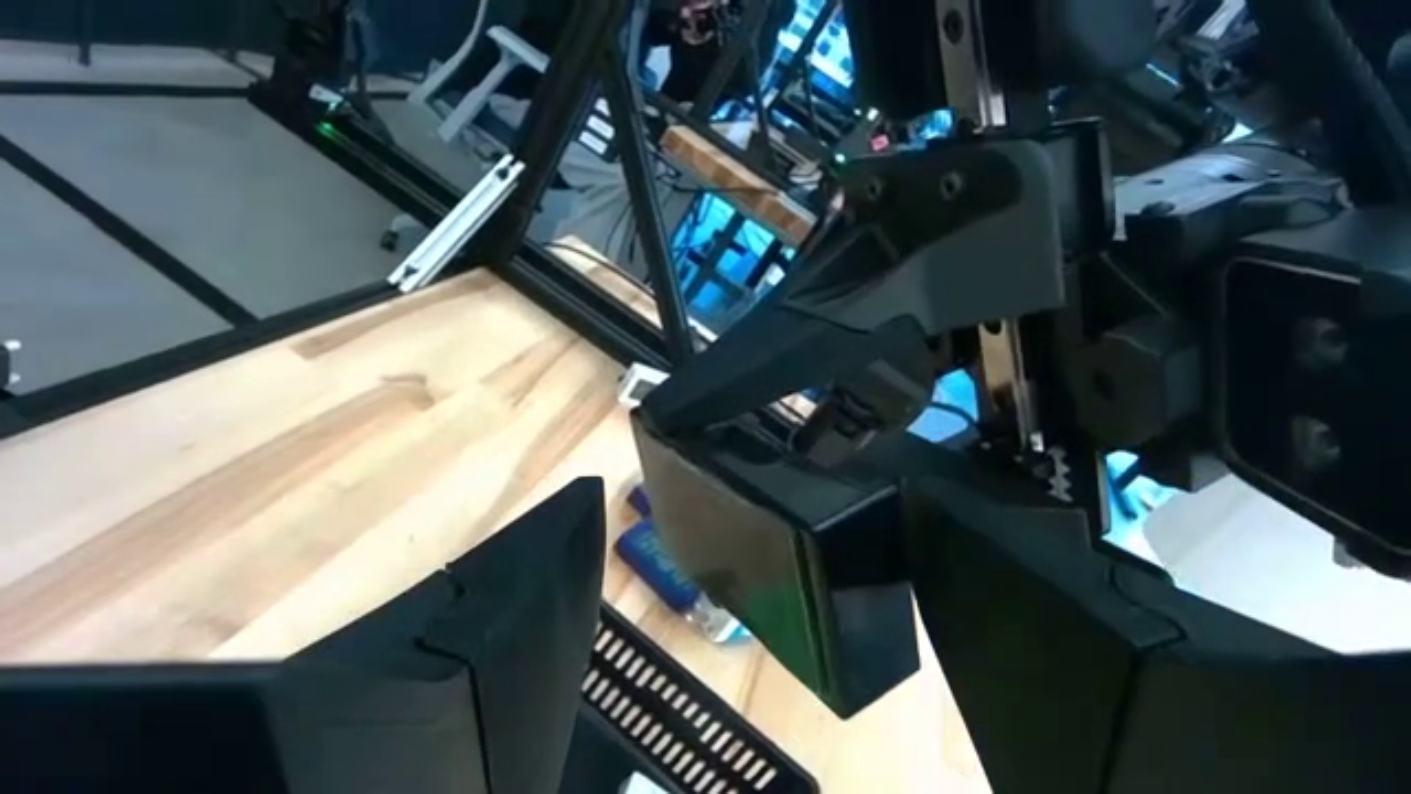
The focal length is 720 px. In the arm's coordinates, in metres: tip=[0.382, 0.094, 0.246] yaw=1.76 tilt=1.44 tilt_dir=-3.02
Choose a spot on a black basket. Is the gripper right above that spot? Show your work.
Black basket: pixel (697, 748)
Where the gripper would land: (770, 516)
Error right in the image ≈ 0.109 m, ignoring height (the point only appears left of the landing spot because of the viewpoint)
Error up in the image ≈ 0.139 m, ignoring height (the point only appears below the landing spot because of the viewpoint)
Image right, in the arm's axes = (cos(yaw), sin(yaw)) = (cos(1.76), sin(1.76)) = (-0.188, 0.982)
Image up, in the arm's axes = (-sin(yaw), cos(yaw)) = (-0.982, -0.188)
Move = error right × image right + error up × image up = 0.109 × (-0.188, 0.982) + 0.139 × (-0.982, -0.188) = (-0.157, 0.081) m
New position = tip + move = (0.382, 0.094) + (-0.157, 0.081) = (0.225, 0.175) m
Length of the move = √((-0.157)² + 0.081²) = 0.177 m
Lined up (within 0.02 m)? 0.177 ≥ 0.02, so no
